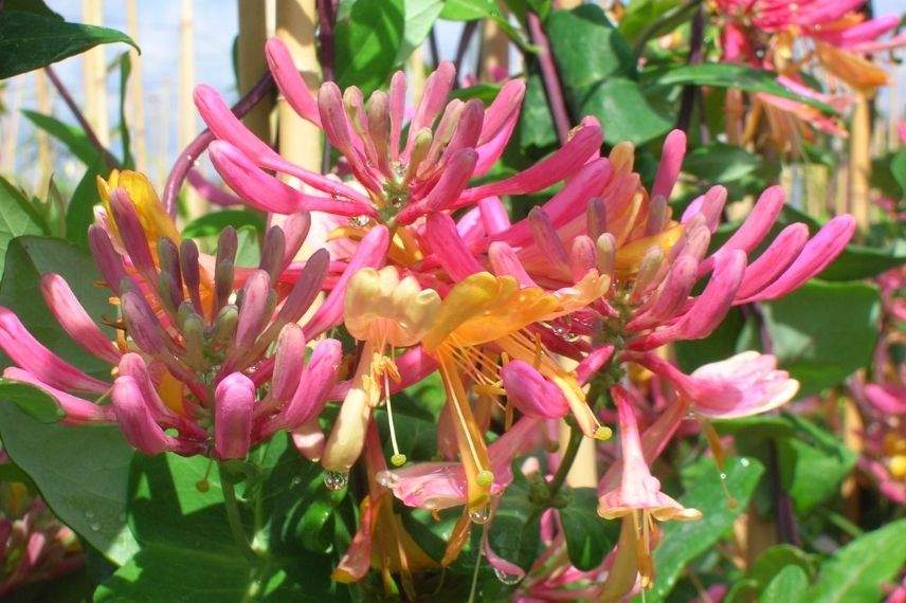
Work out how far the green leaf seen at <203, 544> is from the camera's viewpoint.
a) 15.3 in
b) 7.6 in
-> a
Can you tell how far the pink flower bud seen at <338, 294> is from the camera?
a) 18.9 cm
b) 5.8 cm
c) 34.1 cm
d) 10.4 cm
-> c
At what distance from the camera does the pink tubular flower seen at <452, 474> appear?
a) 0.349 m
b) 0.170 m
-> a
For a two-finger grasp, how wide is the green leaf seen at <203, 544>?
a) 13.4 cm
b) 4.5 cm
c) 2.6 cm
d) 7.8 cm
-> b
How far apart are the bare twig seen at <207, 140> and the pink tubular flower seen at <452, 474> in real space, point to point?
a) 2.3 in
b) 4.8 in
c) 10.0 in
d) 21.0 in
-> b
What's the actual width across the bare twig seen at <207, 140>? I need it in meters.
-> 0.003 m
